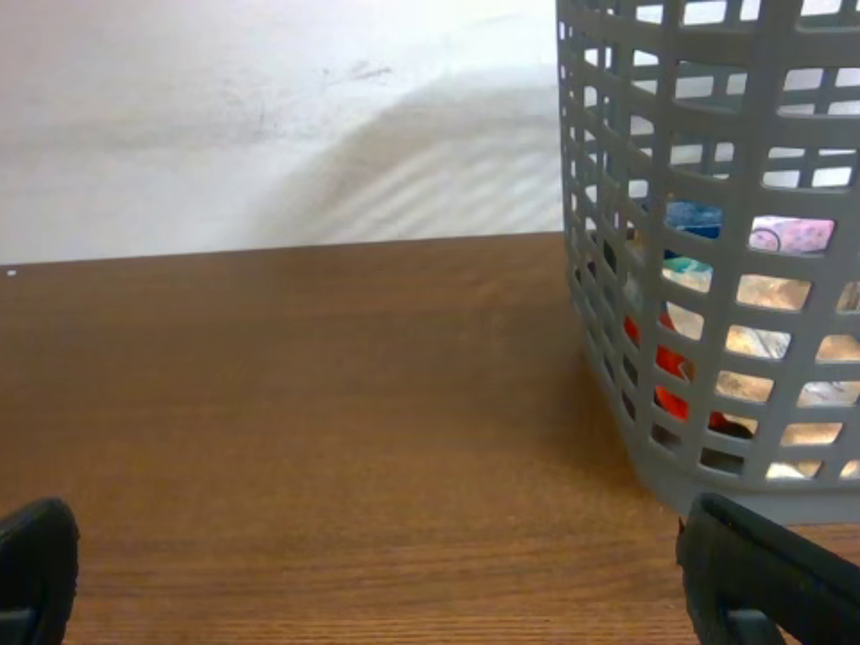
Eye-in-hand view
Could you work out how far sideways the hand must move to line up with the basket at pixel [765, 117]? Right by 112 mm
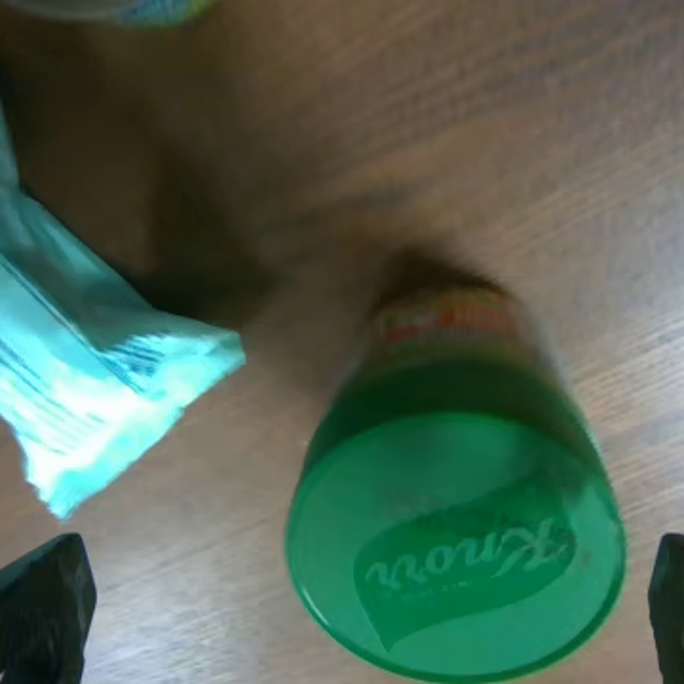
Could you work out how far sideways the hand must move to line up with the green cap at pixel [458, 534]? Right by 16 mm
